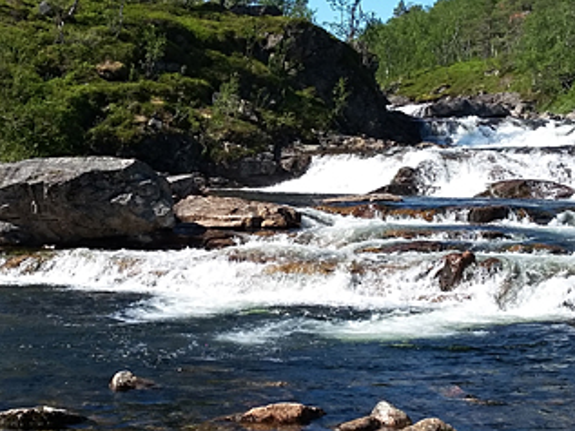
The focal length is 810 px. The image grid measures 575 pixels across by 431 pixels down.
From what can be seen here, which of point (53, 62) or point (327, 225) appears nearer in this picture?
point (327, 225)

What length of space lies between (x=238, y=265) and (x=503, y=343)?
11198mm

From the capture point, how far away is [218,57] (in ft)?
253

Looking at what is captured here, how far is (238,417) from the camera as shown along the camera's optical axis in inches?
541

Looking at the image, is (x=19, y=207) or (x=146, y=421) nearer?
(x=146, y=421)

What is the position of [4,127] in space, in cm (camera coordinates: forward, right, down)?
(5101, -1767, -553)

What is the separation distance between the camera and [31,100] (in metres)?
57.7

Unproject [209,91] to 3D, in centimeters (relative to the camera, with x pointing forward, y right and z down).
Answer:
(6938, -666, -1066)

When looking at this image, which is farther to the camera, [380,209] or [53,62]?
[53,62]

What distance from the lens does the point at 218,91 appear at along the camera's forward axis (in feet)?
233

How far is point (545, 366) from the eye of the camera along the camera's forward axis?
57.3 ft

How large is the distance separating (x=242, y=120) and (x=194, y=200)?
2914cm

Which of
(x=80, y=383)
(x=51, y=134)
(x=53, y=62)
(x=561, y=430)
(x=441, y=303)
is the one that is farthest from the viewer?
(x=53, y=62)

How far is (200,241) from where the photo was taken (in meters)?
33.5

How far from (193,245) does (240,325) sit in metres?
11.7

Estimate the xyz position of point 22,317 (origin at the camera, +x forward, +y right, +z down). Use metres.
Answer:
(22.94, -7.35, 2.83)

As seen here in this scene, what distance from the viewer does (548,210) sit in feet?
125

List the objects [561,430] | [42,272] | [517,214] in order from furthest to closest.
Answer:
[517,214], [42,272], [561,430]

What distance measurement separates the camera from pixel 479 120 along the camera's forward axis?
79.0 m

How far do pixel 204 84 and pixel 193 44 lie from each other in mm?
10150

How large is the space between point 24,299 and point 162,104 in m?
39.6

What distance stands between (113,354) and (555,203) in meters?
30.0

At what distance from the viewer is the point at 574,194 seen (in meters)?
46.3
